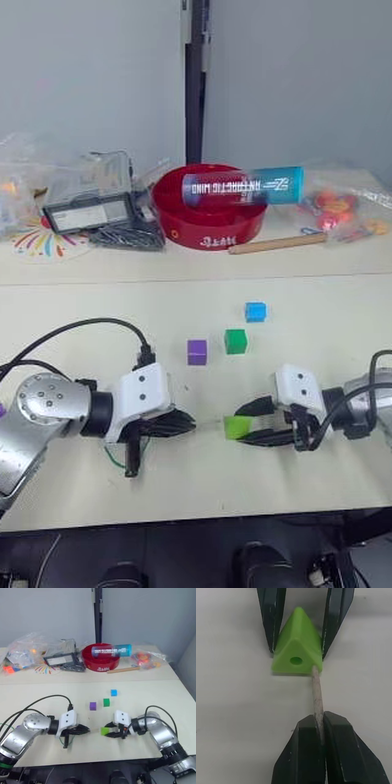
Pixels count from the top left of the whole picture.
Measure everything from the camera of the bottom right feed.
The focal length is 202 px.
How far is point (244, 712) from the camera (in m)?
0.118
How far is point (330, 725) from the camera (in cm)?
7.8
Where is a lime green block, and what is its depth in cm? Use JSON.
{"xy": [297, 644], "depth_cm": 11.0}
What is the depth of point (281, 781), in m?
0.062
